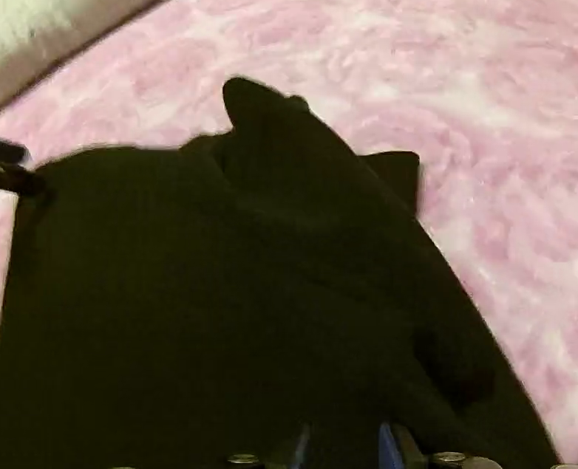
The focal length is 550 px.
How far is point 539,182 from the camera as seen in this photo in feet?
0.898

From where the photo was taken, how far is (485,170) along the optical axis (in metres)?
0.291

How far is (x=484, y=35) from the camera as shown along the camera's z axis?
37.8cm

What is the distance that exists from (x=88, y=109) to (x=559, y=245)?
424 mm

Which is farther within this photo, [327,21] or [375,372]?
[327,21]

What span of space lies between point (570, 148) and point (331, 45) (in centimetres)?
21.7

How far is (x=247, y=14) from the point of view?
1.668ft

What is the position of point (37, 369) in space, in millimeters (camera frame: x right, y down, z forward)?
(-119, 59, 233)

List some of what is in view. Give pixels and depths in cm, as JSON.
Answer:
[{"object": "black cloth garment", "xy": [211, 307], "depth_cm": 21.8}]

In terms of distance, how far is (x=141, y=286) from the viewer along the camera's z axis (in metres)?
0.235

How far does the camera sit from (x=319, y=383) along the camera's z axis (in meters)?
0.184

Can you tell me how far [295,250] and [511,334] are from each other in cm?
10.0

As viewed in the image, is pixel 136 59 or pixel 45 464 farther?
pixel 136 59

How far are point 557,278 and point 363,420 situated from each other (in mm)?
124

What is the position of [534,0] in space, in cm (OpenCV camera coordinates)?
(19.4, -20.0, 39.3)

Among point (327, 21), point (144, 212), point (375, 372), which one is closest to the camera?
point (375, 372)

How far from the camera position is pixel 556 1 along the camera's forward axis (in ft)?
1.264

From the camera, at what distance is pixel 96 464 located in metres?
0.194
